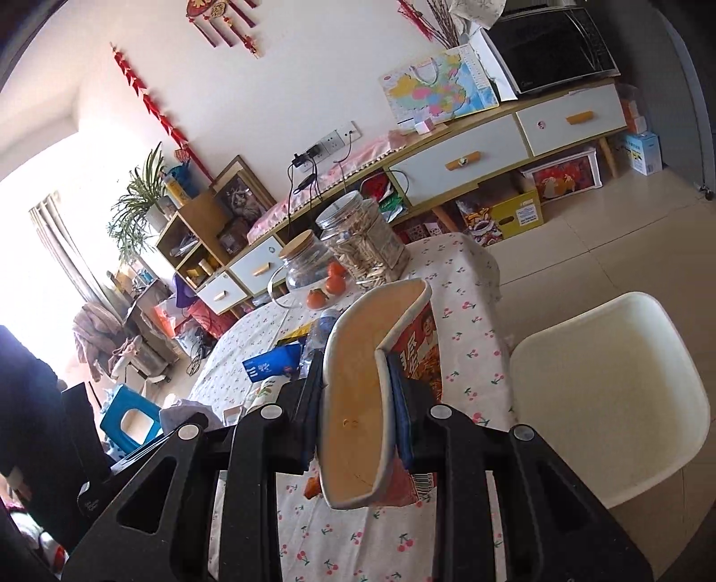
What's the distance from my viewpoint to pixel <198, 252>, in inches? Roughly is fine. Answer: 56 in
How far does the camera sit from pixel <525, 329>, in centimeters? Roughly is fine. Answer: 58 cm
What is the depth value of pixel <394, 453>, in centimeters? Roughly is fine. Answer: 8 cm
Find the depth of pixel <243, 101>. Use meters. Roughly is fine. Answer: 1.01 m
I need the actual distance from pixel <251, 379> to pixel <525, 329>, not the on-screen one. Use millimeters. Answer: 606 mm
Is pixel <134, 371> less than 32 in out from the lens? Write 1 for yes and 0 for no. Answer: 0
